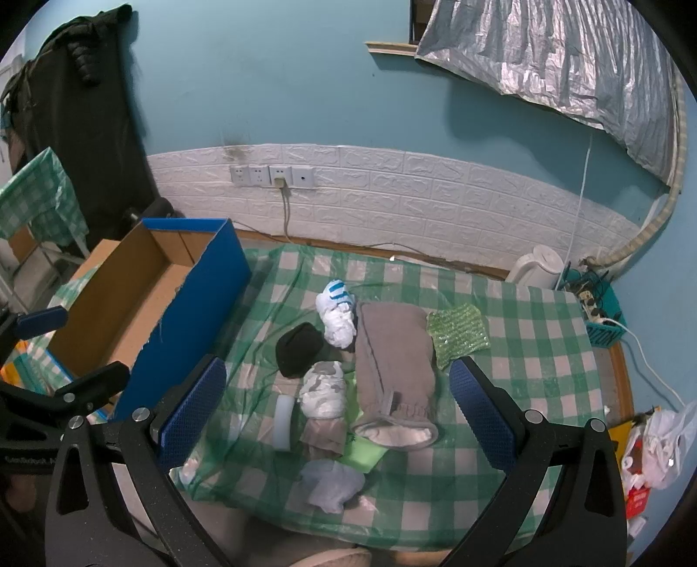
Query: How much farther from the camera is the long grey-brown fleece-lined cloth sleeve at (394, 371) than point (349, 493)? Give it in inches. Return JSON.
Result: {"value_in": 4.0}
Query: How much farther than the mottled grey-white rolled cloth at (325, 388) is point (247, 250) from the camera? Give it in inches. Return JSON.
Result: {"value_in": 7.8}
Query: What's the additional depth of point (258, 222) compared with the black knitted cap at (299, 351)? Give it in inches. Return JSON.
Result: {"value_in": 29.6}
